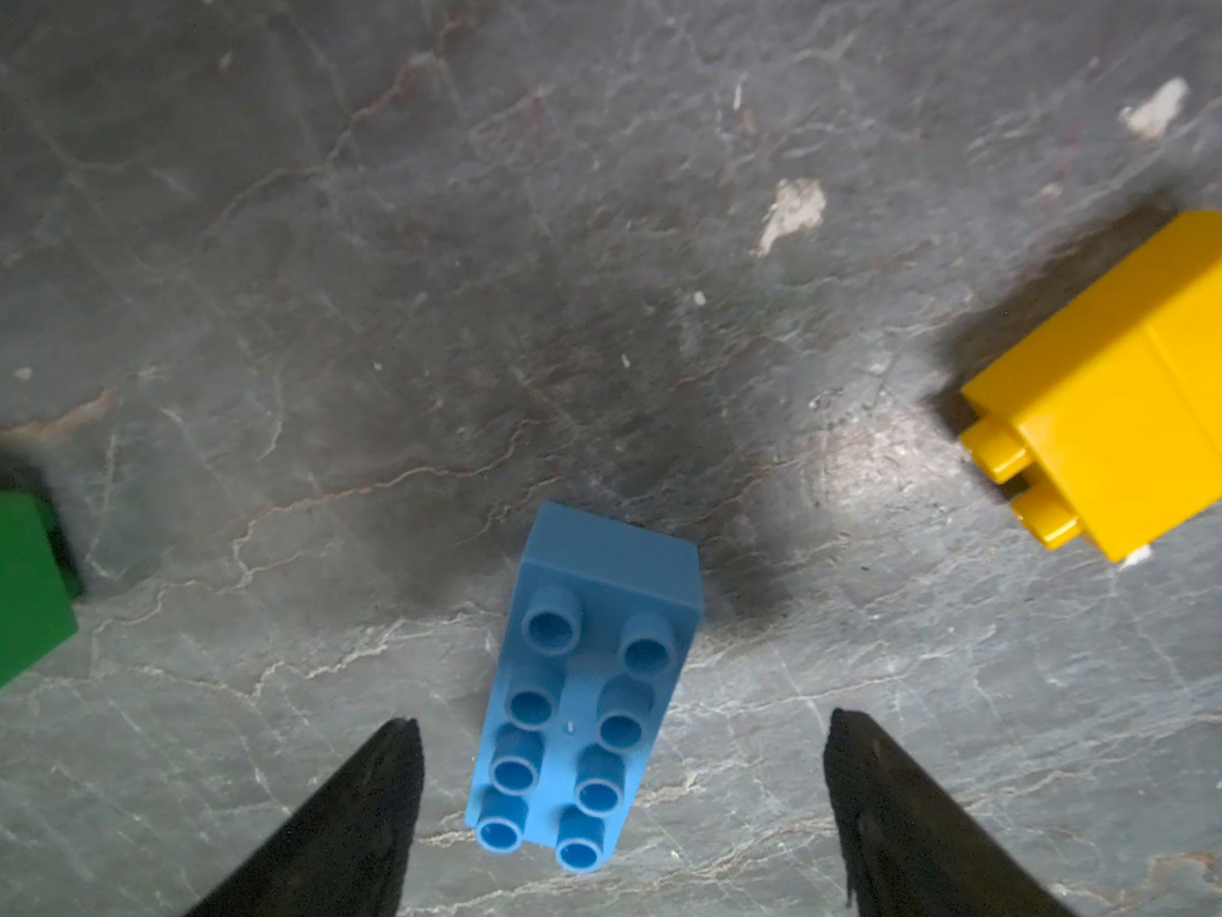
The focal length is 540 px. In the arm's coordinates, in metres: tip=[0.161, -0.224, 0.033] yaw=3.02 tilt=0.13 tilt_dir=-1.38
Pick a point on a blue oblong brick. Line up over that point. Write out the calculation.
Blue oblong brick: at (584, 689)
Going straight down, the gripper lands at: (625, 753)
Gap right in the picture ≈ -0.007 m
Gap up in the picture ≈ 0.010 m
Picture right, in the arm's axes = (cos(yaw), sin(yaw)) = (cos(3.02), sin(3.02)) = (-0.993, 0.121)
Picture up, in the arm's axes = (-sin(yaw), cos(yaw)) = (-0.121, -0.993)
Move = gap right × picture right + gap up × picture up = -0.007 × (-0.993, 0.121) + 0.010 × (-0.121, -0.993) = (0.006, -0.011) m
Target = tip + move = (0.161, -0.224) + (0.006, -0.011) = (0.167, -0.235) m
Length of the move = √(0.006² + (-0.011)²) = 0.013 m
Lined up to begin with (within 0.02 m)? 0.013 < 0.02, so yes
